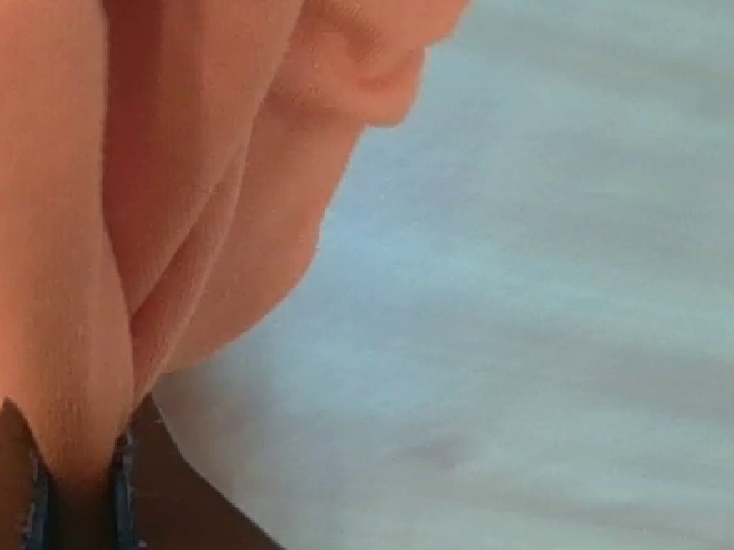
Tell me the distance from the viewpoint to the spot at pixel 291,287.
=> The depth is 17.5 cm.
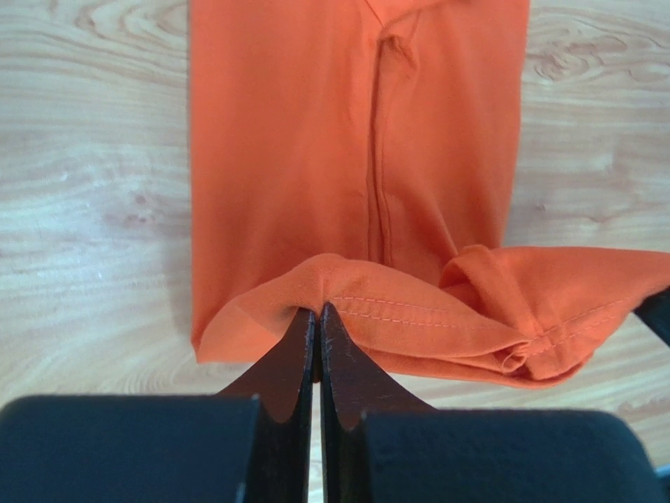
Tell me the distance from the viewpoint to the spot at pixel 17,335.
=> The depth is 24.1 cm.
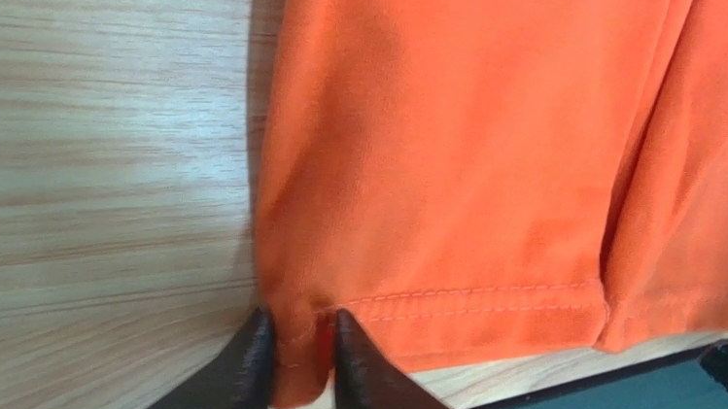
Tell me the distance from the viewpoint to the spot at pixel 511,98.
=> The depth is 16.3 cm.
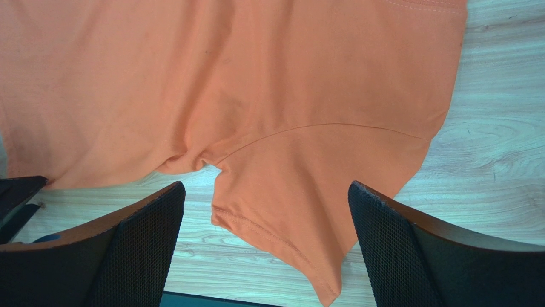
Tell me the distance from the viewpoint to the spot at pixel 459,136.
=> The depth is 22.1 cm.
